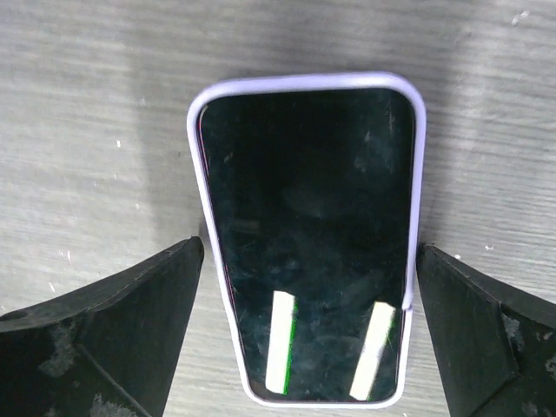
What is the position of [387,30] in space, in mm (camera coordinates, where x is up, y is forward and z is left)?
(55, 113, -34)

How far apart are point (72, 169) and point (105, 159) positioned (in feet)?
0.050

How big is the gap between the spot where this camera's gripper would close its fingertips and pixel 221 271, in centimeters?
3.4

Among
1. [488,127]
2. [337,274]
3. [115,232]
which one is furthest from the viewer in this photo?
[115,232]

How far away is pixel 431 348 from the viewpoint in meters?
0.169

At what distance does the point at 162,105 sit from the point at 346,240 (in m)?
0.081

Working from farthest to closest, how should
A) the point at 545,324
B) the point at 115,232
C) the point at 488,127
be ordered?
the point at 115,232, the point at 488,127, the point at 545,324

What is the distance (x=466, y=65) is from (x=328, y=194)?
6.1cm

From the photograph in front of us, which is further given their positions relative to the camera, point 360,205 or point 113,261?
point 113,261

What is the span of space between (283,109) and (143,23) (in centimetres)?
5.3

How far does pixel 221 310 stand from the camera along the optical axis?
0.576ft

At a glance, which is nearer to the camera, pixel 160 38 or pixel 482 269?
pixel 160 38

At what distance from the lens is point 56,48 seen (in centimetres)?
13.2

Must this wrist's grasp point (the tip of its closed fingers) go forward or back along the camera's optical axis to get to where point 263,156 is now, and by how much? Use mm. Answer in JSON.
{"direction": "back", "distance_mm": 23}

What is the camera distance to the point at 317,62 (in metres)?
0.121

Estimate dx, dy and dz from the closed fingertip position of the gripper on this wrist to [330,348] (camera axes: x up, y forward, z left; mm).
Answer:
(-44, 12, -11)

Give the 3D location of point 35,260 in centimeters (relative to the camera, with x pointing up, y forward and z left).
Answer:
(-2.3, 17.8, 10.8)

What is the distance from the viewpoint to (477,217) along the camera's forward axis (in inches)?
5.36

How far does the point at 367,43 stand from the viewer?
0.379 feet

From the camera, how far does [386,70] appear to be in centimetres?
11.8

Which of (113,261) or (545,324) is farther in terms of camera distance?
(113,261)

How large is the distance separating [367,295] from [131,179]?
4.04 inches

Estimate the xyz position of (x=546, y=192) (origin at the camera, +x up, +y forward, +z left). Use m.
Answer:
(0.006, 0.127, -0.098)

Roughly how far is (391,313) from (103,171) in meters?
0.126

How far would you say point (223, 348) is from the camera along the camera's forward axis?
7.38 inches

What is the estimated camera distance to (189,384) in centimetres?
20.3

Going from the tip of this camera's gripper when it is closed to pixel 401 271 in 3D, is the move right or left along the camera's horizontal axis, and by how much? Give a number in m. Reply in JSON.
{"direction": "right", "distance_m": 0.036}
